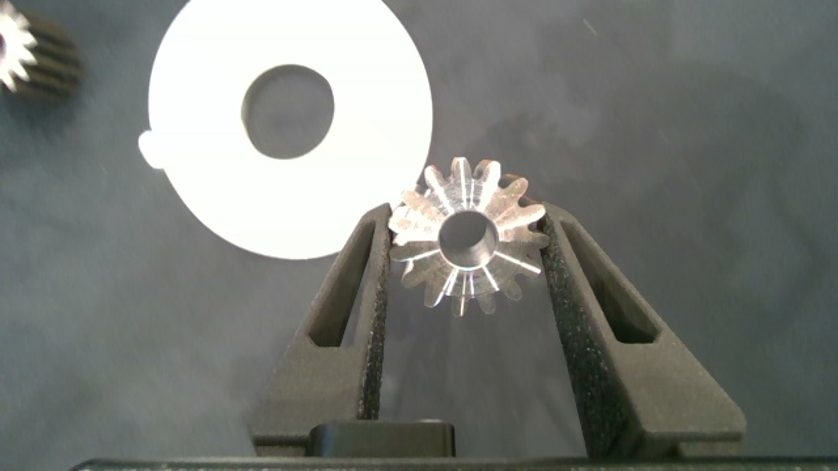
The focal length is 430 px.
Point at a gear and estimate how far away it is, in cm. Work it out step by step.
Location: (466, 261)
Opposite edges: (394, 239), (536, 232)
Apparent span = sqrt((536 - 394)^2 + (239 - 232)^2) = 142 px
True span: about 3.6 cm
Distance = focal length * true span / apparent span = 430 * 3.6 / 142 = 10.9 cm
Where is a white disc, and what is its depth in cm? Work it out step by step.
Location: (283, 207)
Opposite edges: (152, 129), (431, 129)
Apparent span = 431 - 152 = 279 px
True span: about 13.8 cm
Distance = focal length * true span / apparent span = 430 * 13.8 / 279 = 21.3 cm
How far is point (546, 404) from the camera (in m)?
0.218
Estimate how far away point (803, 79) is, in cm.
20.0
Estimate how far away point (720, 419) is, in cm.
6.3
